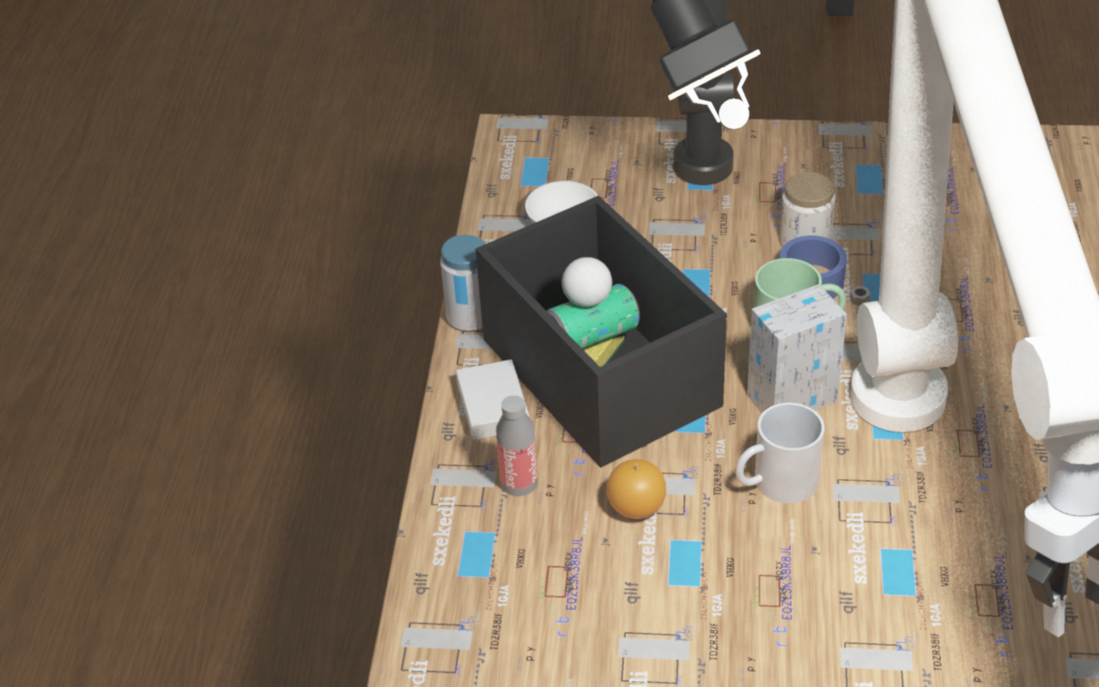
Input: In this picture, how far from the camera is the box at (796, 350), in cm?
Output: The distance between the lens and the box at (796, 350) is 225 centimetres.
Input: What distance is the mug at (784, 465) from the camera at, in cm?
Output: The range from the camera to the mug at (784, 465) is 219 centimetres.
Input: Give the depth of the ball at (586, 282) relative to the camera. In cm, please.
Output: The photo places the ball at (586, 282) at a depth of 231 centimetres.
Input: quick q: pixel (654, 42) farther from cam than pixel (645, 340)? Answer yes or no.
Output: Yes
